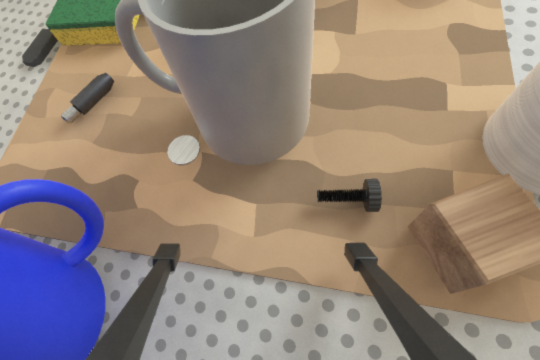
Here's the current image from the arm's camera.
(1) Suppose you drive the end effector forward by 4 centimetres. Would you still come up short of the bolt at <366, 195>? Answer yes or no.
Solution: No.
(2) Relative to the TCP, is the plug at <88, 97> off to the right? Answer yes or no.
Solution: No.
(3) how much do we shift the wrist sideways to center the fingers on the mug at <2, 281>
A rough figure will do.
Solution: Maybe 11 centimetres to the left.
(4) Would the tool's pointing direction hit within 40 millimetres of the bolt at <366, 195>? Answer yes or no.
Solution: No.
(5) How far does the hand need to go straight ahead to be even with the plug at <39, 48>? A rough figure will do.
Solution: About 17 centimetres along the axis.
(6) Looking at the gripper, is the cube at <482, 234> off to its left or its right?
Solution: My answer: right.
